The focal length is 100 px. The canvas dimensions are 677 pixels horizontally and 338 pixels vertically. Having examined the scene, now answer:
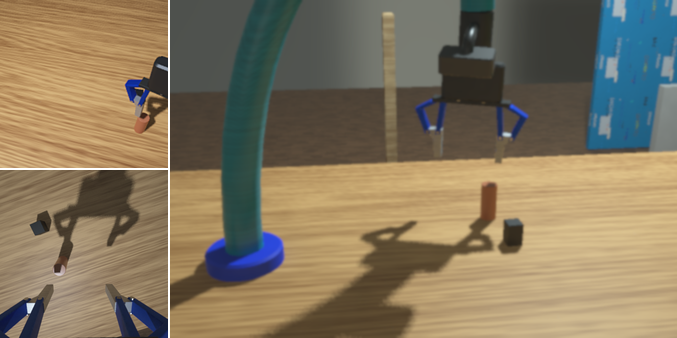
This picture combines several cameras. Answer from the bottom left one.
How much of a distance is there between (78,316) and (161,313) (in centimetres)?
22.1

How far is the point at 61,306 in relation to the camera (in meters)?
0.251

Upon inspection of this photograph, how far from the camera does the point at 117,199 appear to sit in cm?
20.4

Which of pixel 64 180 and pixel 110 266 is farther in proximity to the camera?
pixel 110 266

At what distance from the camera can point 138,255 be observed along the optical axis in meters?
0.236

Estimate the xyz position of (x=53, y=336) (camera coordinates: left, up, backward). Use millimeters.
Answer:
(81, -220, -271)

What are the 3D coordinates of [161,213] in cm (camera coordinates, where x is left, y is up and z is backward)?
(-16.1, 8.5, -21.8)

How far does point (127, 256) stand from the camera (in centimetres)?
23.4

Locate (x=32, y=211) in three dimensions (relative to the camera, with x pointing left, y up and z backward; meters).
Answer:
(0.100, 0.083, -0.196)

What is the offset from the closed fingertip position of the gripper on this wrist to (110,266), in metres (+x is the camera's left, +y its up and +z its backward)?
(-0.068, 0.021, -0.085)

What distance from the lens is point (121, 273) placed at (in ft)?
0.797

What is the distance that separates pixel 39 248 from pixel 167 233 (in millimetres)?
278

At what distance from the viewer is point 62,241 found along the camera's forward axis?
215 mm

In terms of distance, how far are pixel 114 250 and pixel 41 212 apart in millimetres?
170

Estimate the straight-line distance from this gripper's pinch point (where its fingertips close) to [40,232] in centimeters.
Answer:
11.5

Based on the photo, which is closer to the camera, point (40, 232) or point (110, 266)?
point (40, 232)

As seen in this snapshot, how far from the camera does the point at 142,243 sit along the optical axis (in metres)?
0.230

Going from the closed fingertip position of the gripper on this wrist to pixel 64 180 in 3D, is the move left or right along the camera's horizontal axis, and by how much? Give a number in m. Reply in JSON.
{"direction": "left", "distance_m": 0.029}

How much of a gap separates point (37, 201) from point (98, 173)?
4.97 inches

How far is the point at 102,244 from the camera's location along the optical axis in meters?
0.223

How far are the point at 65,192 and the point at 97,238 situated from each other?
109 mm

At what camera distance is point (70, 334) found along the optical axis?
0.273 m

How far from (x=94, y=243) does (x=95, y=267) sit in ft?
0.179
